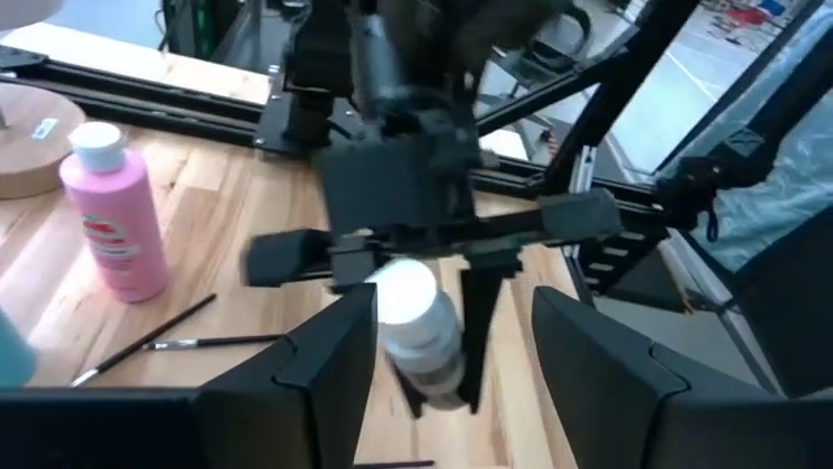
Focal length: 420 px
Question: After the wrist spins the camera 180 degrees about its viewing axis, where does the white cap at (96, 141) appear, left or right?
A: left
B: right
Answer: B

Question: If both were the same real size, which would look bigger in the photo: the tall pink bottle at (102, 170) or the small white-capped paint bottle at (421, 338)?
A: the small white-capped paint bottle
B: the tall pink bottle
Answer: A

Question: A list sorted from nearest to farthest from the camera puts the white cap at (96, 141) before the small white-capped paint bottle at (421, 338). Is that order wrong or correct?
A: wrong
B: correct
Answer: A

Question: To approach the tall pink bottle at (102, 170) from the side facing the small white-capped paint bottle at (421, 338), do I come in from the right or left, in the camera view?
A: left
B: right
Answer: B

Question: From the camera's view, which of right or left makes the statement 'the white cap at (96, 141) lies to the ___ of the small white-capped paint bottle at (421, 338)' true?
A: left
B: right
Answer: A

